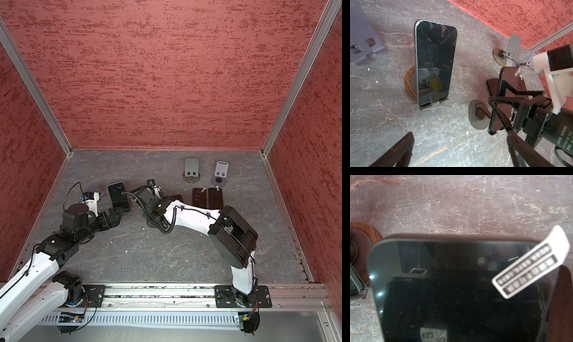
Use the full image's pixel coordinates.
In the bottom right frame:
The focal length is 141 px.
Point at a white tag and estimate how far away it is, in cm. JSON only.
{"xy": [532, 262], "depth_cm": 5.0}
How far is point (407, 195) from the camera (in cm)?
21.5
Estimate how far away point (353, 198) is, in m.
0.22
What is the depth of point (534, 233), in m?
0.20
